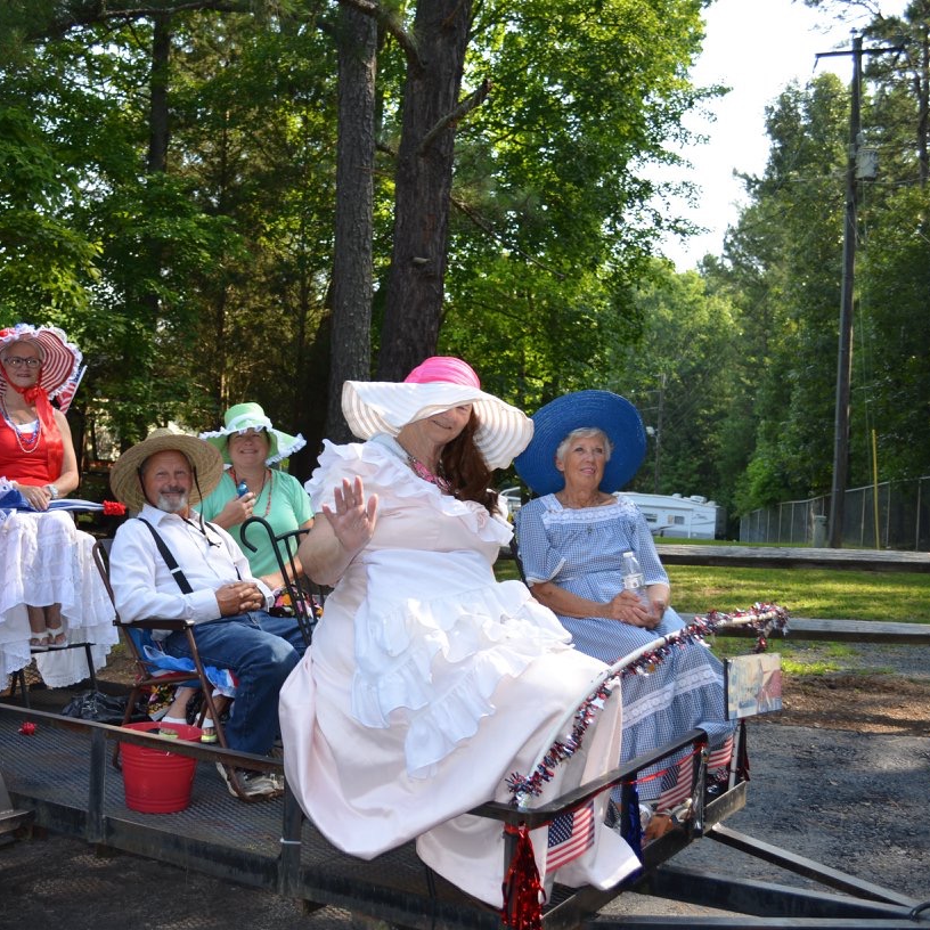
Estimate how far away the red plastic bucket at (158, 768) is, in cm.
377.1
